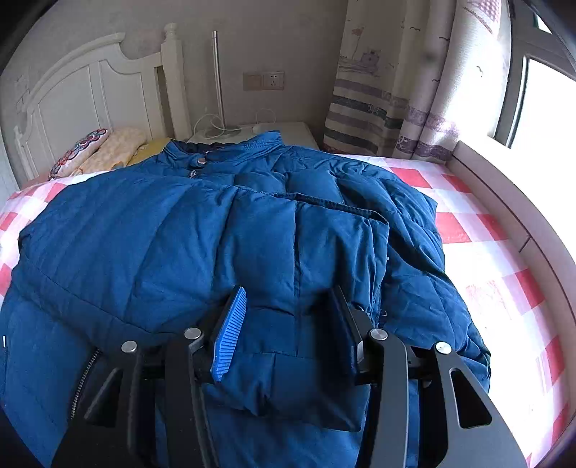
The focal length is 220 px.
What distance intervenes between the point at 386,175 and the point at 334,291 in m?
0.18

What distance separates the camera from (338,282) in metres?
0.12

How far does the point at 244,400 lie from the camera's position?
79 millimetres

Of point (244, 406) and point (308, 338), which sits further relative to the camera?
point (308, 338)

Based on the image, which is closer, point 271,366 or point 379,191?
point 271,366

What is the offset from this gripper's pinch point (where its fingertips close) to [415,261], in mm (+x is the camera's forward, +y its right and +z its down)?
(6, 85, -22)

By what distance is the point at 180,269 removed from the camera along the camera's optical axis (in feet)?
0.38

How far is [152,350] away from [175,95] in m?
1.00

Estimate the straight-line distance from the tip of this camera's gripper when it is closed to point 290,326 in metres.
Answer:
0.02

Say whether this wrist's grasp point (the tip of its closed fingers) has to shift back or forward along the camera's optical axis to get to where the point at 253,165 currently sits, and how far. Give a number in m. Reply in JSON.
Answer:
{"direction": "forward", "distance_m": 0.114}

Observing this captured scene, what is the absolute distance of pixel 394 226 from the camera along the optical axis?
14.9cm

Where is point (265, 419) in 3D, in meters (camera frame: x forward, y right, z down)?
(0.077, -0.011, 0.081)

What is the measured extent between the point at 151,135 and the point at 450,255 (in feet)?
3.71

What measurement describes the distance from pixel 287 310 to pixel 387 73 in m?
0.67

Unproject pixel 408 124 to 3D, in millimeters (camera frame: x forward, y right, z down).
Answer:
(314, 209, -205)

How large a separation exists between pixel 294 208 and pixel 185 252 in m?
0.07

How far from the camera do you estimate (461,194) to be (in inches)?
10.60

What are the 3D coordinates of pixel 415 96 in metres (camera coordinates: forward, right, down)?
(0.275, 0.213, -0.245)

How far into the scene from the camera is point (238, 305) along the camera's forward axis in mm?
101

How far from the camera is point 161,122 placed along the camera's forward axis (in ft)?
2.53

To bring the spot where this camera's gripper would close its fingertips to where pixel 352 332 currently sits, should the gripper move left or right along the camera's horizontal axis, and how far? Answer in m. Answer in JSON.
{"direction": "right", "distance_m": 0.022}

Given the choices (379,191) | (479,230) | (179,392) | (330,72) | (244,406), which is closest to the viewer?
(179,392)

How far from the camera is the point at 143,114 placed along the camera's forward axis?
71.9cm

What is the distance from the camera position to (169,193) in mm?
154

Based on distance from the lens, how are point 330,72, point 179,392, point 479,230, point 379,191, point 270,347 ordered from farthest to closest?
point 330,72 > point 479,230 > point 379,191 > point 270,347 > point 179,392

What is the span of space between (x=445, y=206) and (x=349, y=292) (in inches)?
9.24

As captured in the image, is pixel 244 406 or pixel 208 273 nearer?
pixel 244 406
